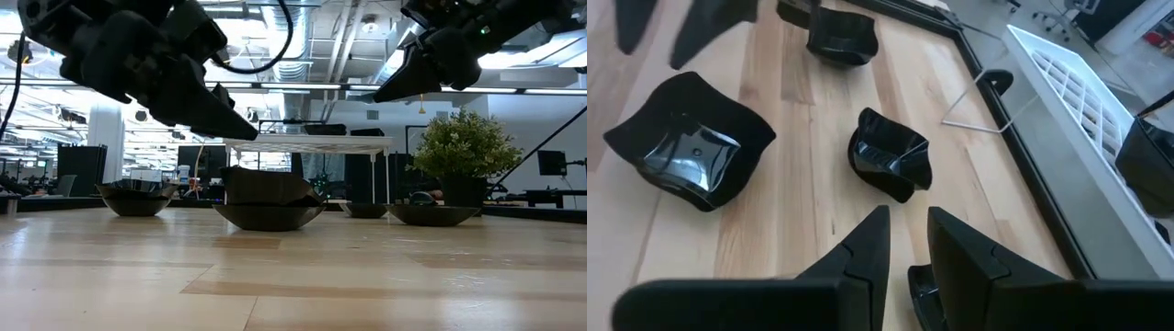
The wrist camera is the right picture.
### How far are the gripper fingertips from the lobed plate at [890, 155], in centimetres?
23.0 centimeters

